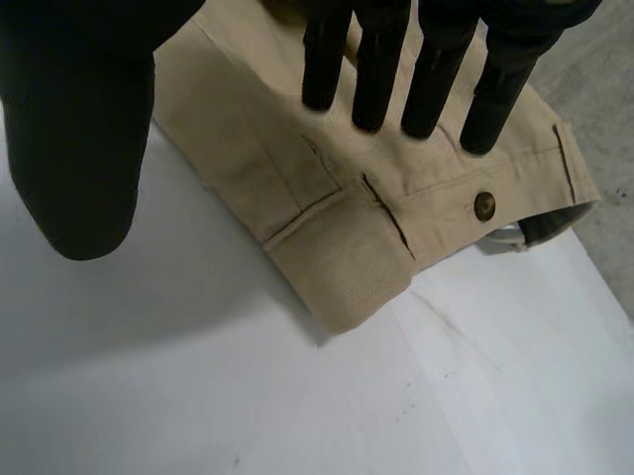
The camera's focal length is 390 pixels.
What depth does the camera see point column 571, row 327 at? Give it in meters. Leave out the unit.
0.353
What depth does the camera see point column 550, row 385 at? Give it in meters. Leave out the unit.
0.261
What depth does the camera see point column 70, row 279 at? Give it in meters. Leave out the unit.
0.101
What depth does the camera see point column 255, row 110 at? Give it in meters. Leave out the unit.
0.153
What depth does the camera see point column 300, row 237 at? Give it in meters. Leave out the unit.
0.148
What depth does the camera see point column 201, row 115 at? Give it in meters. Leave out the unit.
0.148
